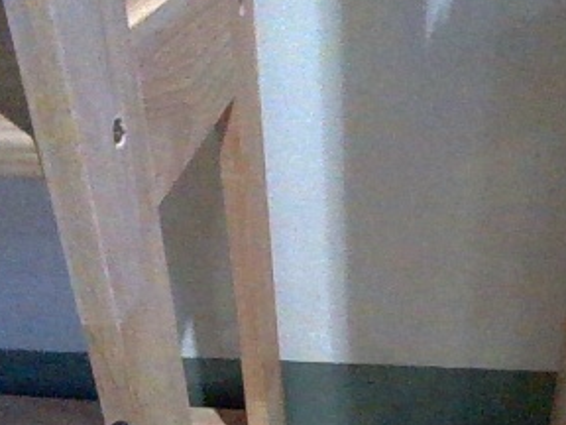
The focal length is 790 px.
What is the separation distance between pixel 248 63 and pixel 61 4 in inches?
10.73

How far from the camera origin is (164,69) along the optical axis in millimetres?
387

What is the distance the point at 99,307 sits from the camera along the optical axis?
322mm

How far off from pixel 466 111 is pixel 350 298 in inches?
7.60

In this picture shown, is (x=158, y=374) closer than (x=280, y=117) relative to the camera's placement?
Yes

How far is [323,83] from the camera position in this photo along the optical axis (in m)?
0.578

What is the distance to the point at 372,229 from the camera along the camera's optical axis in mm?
629

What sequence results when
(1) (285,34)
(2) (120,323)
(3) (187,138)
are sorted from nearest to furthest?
(2) (120,323) → (3) (187,138) → (1) (285,34)

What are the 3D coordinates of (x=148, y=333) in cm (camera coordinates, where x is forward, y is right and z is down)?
(35.4, -5.9, 5.4)

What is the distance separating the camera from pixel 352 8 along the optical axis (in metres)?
0.550

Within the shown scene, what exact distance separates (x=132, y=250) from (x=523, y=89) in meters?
0.339

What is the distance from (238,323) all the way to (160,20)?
1.060 feet

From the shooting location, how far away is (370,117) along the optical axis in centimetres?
58.3

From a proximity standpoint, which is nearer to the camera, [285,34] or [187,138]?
[187,138]

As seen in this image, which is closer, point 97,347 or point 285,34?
point 97,347

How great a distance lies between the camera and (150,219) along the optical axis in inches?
13.78

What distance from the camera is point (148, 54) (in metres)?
0.365

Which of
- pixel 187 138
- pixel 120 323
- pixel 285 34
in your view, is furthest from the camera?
pixel 285 34

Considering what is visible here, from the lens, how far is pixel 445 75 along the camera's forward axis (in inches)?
22.12

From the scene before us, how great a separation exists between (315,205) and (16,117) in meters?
0.315

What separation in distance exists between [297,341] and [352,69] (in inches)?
10.03

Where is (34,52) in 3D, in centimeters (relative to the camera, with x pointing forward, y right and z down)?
(27.3, -8.0, -5.1)

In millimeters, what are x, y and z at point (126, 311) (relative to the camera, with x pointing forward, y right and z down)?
(332, -64, 42)
